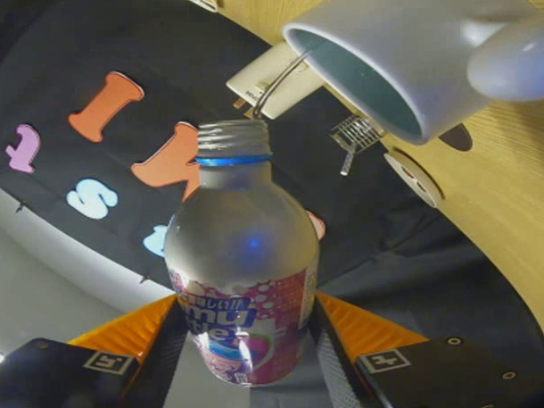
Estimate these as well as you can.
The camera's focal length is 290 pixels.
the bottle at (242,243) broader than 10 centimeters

No.

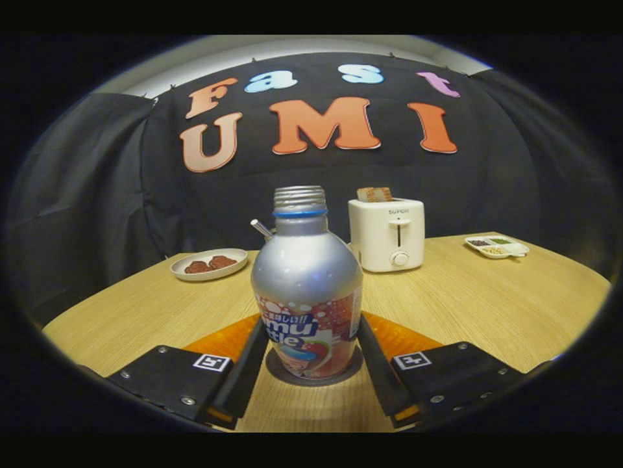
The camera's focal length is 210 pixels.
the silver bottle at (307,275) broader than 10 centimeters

No.

